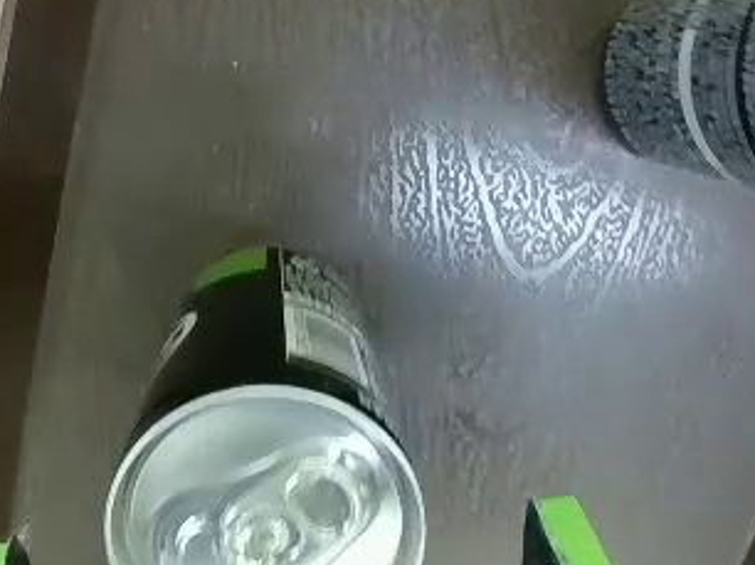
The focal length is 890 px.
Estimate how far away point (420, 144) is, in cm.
23.9
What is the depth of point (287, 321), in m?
0.171
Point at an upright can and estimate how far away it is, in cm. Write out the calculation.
Pixel: (265, 526)
Edges: (104, 522), (385, 421)
Apparent size = √((385 − 104)² + (522 − 421)²) = 299 px
Real size ≈ 4.8 cm
Distance = focal length × real size ÷ apparent size = 890 × 4.8 ÷ 299 = 14.3 cm
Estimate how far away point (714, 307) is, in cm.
24.9
